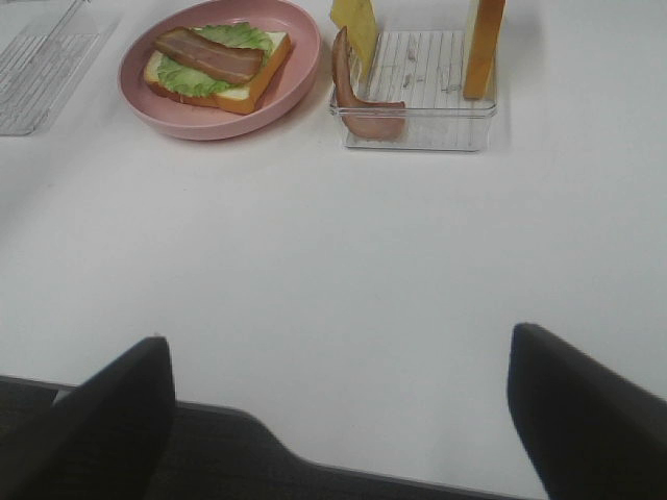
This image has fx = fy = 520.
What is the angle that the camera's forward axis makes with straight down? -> around 34°
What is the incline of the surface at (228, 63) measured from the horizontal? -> around 3°
